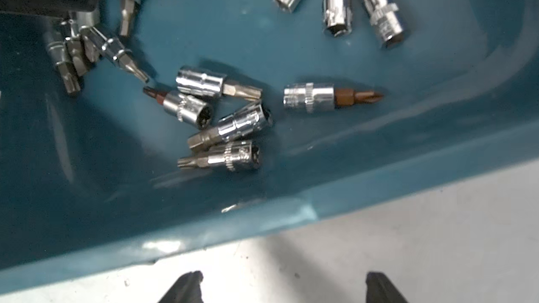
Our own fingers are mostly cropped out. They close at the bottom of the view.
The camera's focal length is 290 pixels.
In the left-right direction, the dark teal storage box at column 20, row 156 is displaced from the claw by 12.0 centimeters to the left.
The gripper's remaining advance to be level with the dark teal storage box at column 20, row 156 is 4.6 centimeters.
